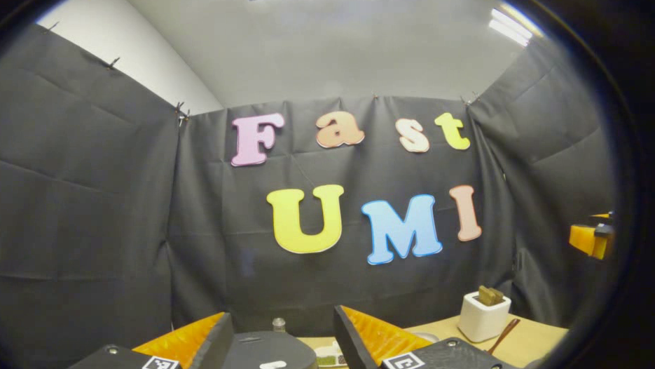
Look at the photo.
Operator: What's the depth of the surface at x=261, y=31 in this frame? Use centimeters.
Robot: 179.8 cm
Operator: How far away from the viewer does the surface at x=131, y=85 sit? Use centimeters.
Robot: 73.1 cm
Operator: Estimate the depth separation of the surface at x=331, y=170 relative to the surface at x=276, y=344. Use centimeters.
Robot: 72.4 cm
Operator: Which is nearer in depth, the surface at x=252, y=291 or the surface at x=216, y=39?
Robot: the surface at x=252, y=291
Operator: I'd like the distance from the camera to the surface at x=462, y=116. Use centimeters.
Robot: 128.2 cm
